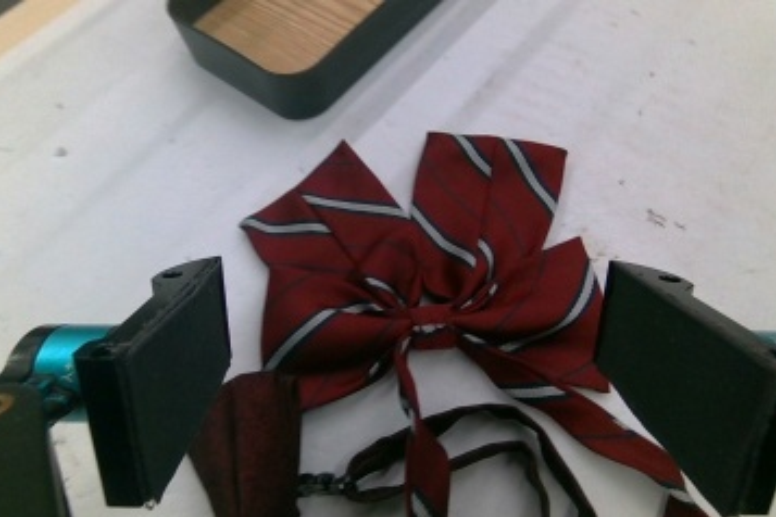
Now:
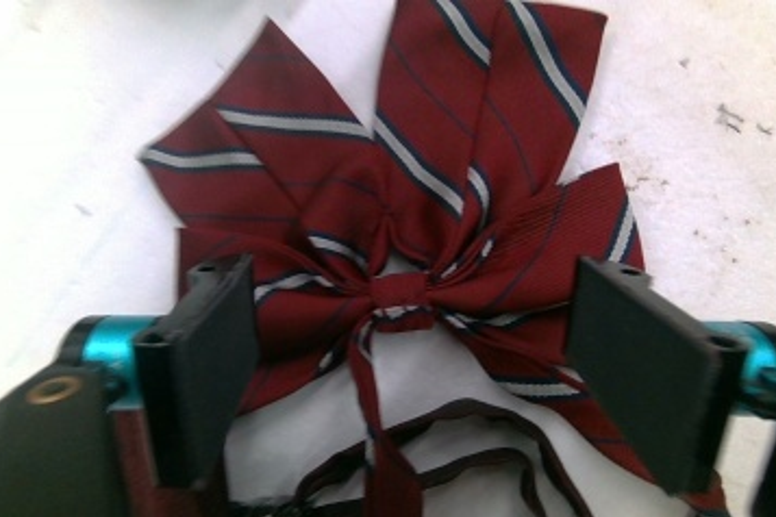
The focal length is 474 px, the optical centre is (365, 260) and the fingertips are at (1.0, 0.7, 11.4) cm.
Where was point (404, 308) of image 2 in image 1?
[435, 326]
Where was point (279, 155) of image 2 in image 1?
[343, 226]
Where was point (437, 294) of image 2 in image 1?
[459, 318]
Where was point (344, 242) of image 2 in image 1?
[390, 284]
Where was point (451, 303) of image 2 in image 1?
[468, 324]
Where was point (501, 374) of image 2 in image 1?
[503, 382]
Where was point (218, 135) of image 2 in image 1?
[300, 212]
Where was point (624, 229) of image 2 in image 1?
[588, 282]
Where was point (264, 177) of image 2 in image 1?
[331, 241]
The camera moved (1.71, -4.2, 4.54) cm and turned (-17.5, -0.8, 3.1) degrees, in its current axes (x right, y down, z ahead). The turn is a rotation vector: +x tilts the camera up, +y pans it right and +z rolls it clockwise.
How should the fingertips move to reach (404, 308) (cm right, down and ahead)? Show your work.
In image 1: (435, 326)
Lens distortion: small
Corrected for the turn = (435, 326) rotated by (17.5, 0.8, -3.1) degrees = (442, 176)
Disparity in y = 176 - 308 = -132 px
Pixels from centre = 176 - 260 = -84 px
Depth = (focal length × move down - pixels from centre × move ahead) / disparity = (474 × (-4.2) - (-84) × 4.54) / (-132) = (-1990.8 - (-381.36)) / (-132) = -1609.44 / (-132) = 12.2 cm
Right of the camera = (x - centre x) × depth / focal length = (404 - 365) × 12.2 / 474 = 1.0 cm
Down from the camera = (y - centre y) × depth / focal length = (308 - 260) × 12.2 / 474 = 1.2 cm
From the fingertips = (right, down, depth) - fingertips = (1.0, 1.2, 12.2) - (1.0, 0.7, 11.4) = (0.0, 0.5, 0.8) cm
Between the fingers? maybe
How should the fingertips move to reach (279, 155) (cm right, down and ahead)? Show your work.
In image 1: (343, 226)
Lens distortion: small
Corrected for the turn = (343, 226) rotated by (17.5, 0.8, -3.1) degrees = (342, 74)
Disparity in y = 74 - 155 = -81 px
Pixels from centre = 74 - 260 = -186 px
Depth = (focal length × move down - pixels from centre × move ahead) / disparity = (474 × (-4.2) - (-186) × 4.54) / (-81) = (-1990.8 - (-844.44)) / (-81) = -1146.36 / (-81) = 14.2 cm
Right of the camera = (x - centre x) × depth / focal length = (279 - 365) × 14.2 / 474 = -2.6 cm
Down from the camera = (y - centre y) × depth / focal length = (155 - 260) × 14.2 / 474 = -3.1 cm
From the fingertips = (right, down, depth) - fingertips = (-2.6, -3.1, 14.2) - (1.0, 0.7, 11.4) = (-3.6, -3.8, 2.8) cm
Between the fingers? no
